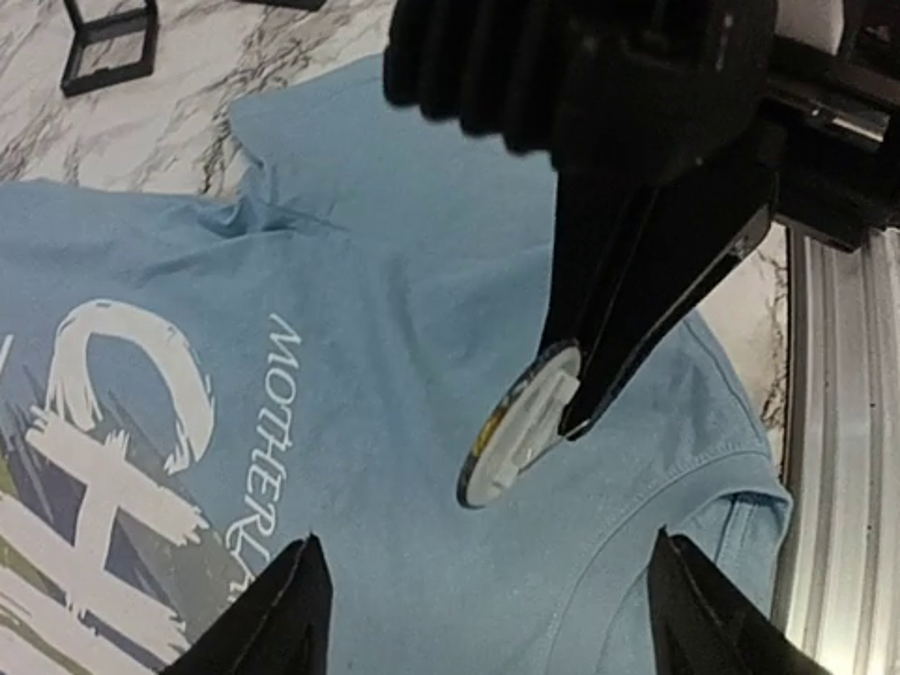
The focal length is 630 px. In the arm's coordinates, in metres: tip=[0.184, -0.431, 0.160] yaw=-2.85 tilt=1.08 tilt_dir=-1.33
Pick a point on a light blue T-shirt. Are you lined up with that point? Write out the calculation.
Light blue T-shirt: at (137, 389)
Spot straight below the gripper: (459, 617)
Offset right in the image ~ -0.148 m
Offset up in the image ~ 0.087 m
Image right, in the arm's axes = (cos(yaw), sin(yaw)) = (cos(-2.85), sin(-2.85)) = (-0.958, -0.287)
Image up, in the arm's axes = (-sin(yaw), cos(yaw)) = (0.287, -0.958)
Move = offset right * image right + offset up * image up = -0.148 * (-0.958, -0.287) + 0.087 * (0.287, -0.958) = (0.167, -0.041) m
Target = tip + move = (0.184, -0.431) + (0.167, -0.041) = (0.351, -0.472) m
Length of the move = sqrt(0.167**2 + (-0.041)**2) = 0.172 m
Lined up (within 0.02 m)? 0.172 >= 0.02, so no
